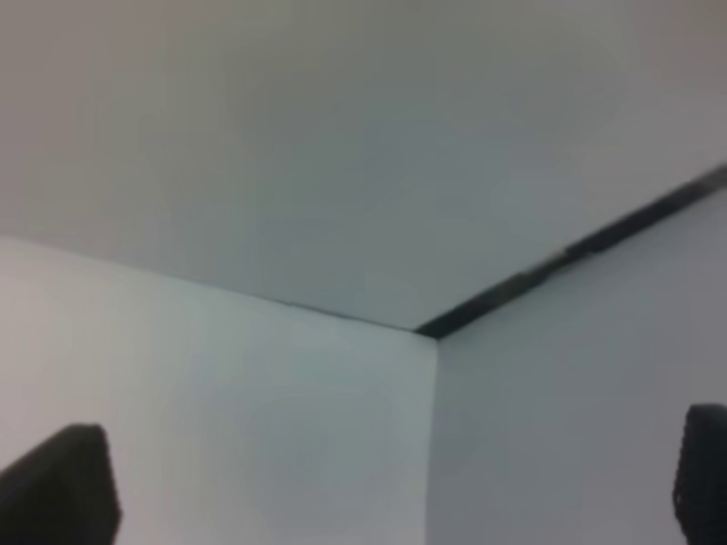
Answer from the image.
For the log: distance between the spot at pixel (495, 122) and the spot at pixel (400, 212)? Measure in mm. 103 millimeters
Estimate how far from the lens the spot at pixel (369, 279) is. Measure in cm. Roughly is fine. 52 centimeters
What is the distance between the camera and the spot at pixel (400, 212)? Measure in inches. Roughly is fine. 17 inches
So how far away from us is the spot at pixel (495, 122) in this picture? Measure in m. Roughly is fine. 0.34 meters
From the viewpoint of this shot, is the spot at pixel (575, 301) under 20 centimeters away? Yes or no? no
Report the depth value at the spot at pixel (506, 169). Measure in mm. 372 millimeters
